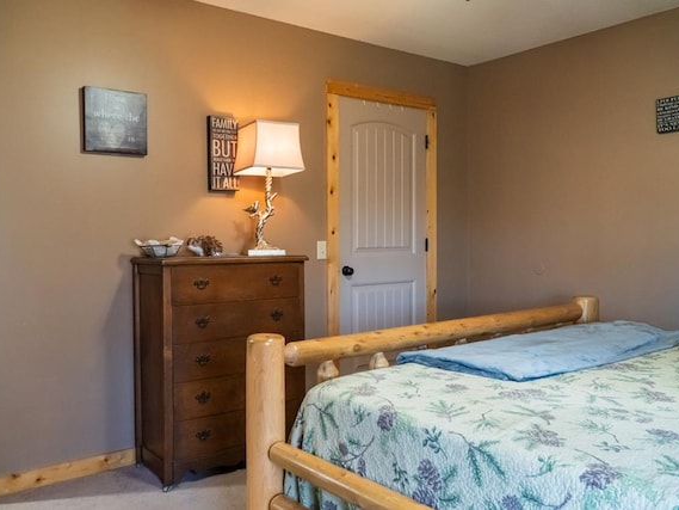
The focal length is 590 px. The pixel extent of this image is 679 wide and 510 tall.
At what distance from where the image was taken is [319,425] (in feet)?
5.49

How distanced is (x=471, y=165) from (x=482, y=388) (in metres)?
3.01

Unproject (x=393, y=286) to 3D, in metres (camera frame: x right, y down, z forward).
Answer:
(0.36, 0.21, 4.02)

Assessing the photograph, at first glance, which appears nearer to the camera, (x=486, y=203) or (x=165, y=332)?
(x=165, y=332)

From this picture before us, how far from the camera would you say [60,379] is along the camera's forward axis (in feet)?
9.07

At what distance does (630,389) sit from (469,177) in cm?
295

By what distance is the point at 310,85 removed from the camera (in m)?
3.58

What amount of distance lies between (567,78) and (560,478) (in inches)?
129

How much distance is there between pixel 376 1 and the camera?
3156 millimetres

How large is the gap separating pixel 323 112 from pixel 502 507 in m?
2.83

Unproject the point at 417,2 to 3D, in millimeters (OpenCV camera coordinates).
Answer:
(415, -1349, 3173)

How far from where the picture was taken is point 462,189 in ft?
14.6

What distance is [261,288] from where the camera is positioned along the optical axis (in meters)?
2.90

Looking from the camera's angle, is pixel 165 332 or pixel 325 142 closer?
pixel 165 332

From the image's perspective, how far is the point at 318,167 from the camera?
11.9 ft

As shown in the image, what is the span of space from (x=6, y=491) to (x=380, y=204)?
2.60 metres

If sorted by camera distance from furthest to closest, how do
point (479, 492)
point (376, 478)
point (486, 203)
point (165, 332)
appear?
point (486, 203), point (165, 332), point (376, 478), point (479, 492)

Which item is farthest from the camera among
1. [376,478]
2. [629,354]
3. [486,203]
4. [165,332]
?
[486,203]

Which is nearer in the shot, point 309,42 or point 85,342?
point 85,342

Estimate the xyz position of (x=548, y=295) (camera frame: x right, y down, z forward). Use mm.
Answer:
(1389, 270, 3953)

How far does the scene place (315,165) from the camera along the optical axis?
362 cm

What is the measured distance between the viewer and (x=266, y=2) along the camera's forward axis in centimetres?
314

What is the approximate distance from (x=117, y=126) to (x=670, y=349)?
263 centimetres
